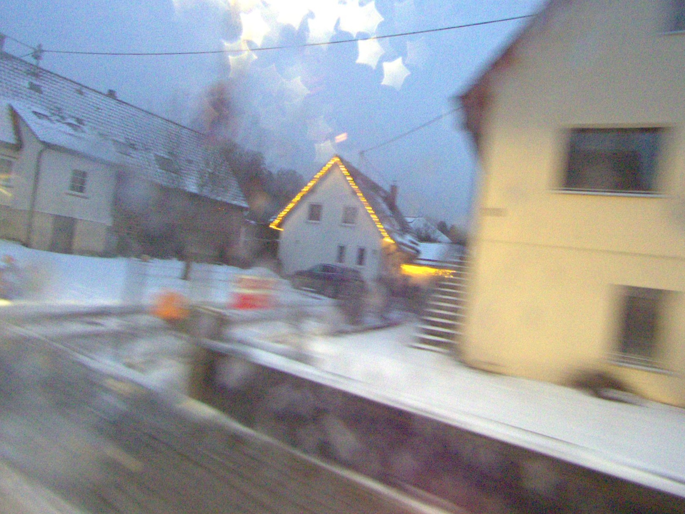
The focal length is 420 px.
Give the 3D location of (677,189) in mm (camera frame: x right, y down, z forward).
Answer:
(5523, -1062, 6751)

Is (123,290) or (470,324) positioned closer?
(470,324)

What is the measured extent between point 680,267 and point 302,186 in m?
25.5

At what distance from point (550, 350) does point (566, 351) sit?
0.84ft

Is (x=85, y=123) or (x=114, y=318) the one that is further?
(x=85, y=123)

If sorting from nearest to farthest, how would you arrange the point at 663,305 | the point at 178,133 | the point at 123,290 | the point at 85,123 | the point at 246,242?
the point at 178,133
the point at 663,305
the point at 123,290
the point at 85,123
the point at 246,242

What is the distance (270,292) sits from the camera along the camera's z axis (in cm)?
673

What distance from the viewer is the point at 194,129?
376 centimetres

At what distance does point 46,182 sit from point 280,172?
12443mm

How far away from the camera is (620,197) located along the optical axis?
7101 millimetres

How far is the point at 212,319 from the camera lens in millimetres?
5743

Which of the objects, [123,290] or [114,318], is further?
[123,290]

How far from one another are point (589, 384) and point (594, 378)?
306mm

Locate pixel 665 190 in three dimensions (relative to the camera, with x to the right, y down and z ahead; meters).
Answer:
(5.48, -1.09, 6.94)

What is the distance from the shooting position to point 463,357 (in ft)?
25.8

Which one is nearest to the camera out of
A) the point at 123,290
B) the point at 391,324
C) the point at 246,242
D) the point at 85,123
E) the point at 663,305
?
the point at 663,305

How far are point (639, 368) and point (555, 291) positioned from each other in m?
1.73

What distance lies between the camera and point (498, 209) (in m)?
7.87

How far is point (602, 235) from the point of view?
7.15 metres

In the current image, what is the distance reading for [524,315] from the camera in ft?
24.7

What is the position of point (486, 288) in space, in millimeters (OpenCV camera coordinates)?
(2716, 567, 7835)

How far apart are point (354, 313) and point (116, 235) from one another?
20.6 meters

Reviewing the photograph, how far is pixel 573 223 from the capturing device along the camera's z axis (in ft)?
24.2
